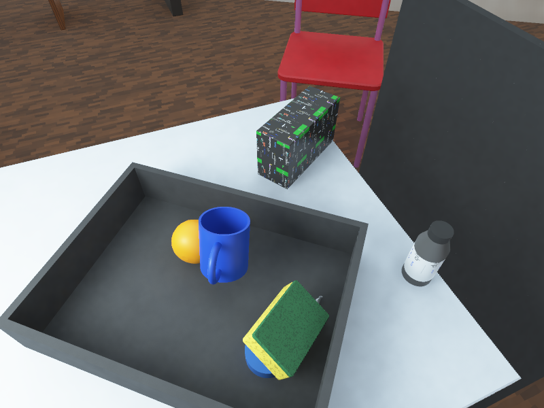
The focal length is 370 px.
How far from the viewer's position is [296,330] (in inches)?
18.31

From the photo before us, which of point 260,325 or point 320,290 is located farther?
point 320,290

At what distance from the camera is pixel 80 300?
546 mm

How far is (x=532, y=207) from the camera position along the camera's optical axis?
2.207 feet

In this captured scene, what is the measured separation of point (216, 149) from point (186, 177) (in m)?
0.175

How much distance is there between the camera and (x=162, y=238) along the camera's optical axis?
61.9cm

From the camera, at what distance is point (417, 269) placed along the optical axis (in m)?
0.540

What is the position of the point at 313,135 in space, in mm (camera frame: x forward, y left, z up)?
(683, -76, 125)

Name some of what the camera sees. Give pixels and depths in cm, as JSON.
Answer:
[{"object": "sponge", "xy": [286, 330], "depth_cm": 45.8}, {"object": "bottle", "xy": [428, 253], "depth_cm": 50.9}, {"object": "mug", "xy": [224, 244], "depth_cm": 47.6}, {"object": "box", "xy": [296, 136], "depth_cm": 63.2}]

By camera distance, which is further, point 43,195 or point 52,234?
point 43,195

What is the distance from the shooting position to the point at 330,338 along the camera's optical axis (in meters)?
0.512

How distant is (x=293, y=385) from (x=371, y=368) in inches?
4.15

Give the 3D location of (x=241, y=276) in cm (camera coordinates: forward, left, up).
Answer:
(52.0, 4.3, -10.1)

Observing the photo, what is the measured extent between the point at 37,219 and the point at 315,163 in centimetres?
51.3

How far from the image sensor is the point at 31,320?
0.491 meters

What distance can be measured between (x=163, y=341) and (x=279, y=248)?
22.0cm

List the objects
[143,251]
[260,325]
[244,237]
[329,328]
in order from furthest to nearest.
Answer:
[143,251], [329,328], [244,237], [260,325]

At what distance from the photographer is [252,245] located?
24.07 inches
